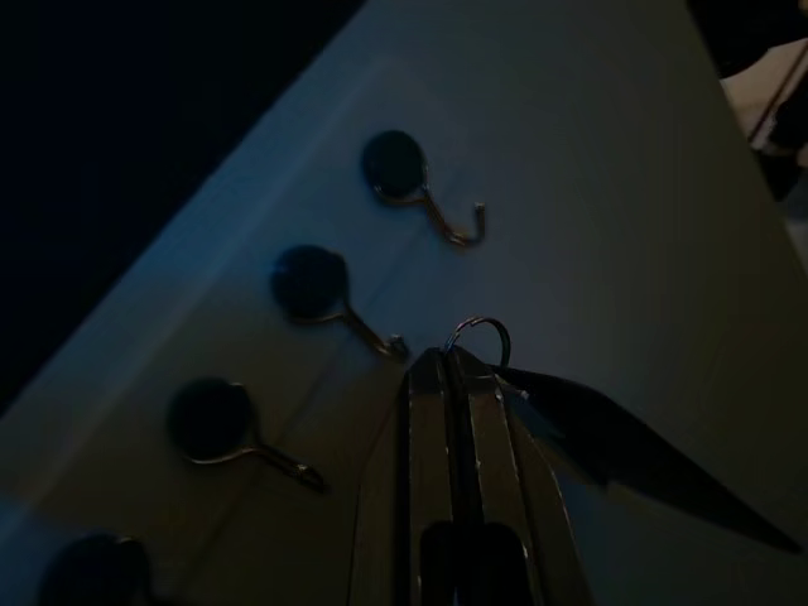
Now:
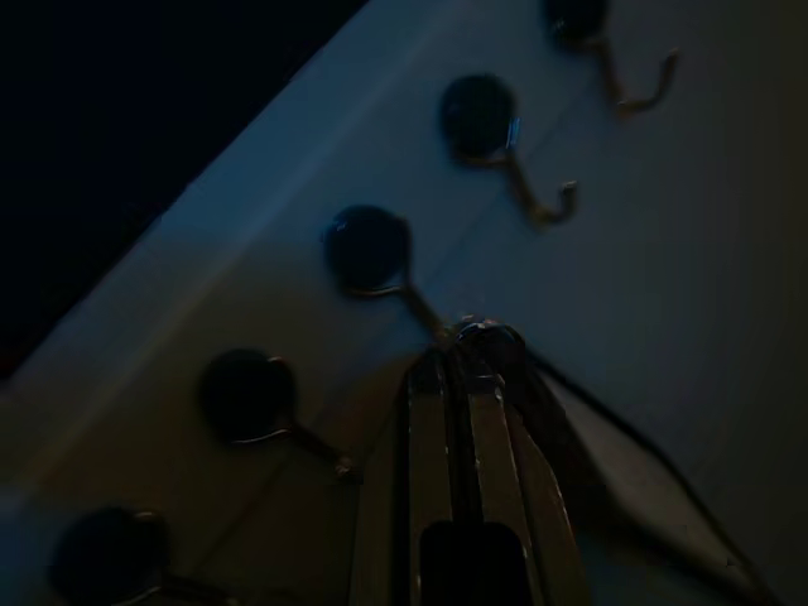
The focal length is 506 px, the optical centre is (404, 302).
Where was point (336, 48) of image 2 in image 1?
[198, 206]
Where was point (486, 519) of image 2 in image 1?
on the gripper
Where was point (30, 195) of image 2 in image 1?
out of view
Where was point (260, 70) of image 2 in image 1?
[125, 235]
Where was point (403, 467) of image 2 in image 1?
on the gripper
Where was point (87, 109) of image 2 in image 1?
out of view
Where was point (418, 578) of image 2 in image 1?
on the gripper
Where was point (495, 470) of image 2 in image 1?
on the gripper
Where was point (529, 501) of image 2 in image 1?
on the gripper
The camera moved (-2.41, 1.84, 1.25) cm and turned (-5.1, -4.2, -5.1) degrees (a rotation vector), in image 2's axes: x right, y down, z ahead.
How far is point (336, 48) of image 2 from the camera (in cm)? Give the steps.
Same point in image 1: (198, 206)
Lens distortion: small
Corrected for the turn = (198, 206) rotated by (5.1, 4.2, 5.1) degrees = (247, 145)
Shift in y = 145 - 48 = 97 px
Pixels from centre = 145 - 302 = -157 px
Depth = (focal length * move down - pixels from centre * move ahead) / shift = (506 * 1.84 - (-157) * 1.25) / 97 = (931.04 - (-196.25)) / 97 = 1127.29 / 97 = 11.6 cm
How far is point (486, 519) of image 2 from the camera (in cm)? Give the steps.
Same point in image 1: it moves with the camera, so can't triangulate
Depth by eye ≈ 6.5 cm
